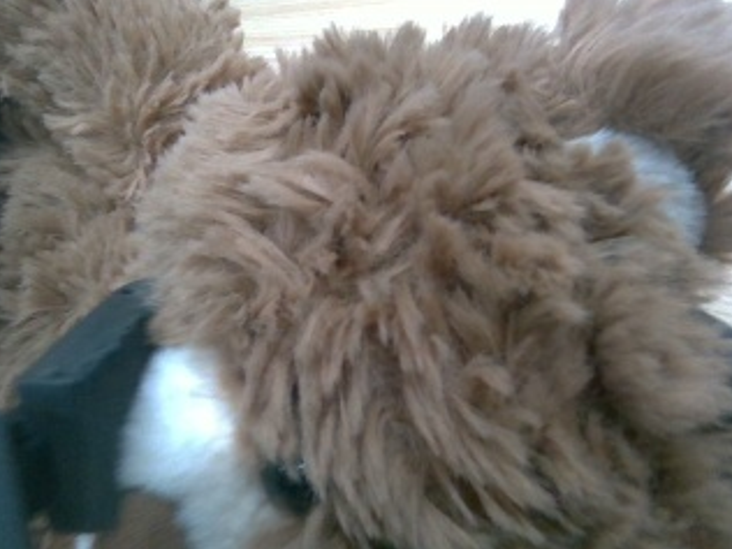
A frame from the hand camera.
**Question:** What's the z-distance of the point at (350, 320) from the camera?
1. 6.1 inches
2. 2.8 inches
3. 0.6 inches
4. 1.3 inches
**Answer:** 2.

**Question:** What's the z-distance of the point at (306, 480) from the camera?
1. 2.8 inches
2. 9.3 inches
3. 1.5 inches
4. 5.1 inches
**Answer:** 1.

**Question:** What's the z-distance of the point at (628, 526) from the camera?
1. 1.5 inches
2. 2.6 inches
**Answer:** 2.

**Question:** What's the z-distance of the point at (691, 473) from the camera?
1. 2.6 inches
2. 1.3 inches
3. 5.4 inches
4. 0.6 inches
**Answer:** 1.

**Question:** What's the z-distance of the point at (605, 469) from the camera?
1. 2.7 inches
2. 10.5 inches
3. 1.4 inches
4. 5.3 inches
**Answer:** 1.

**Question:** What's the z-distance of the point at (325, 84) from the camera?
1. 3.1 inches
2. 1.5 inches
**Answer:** 1.

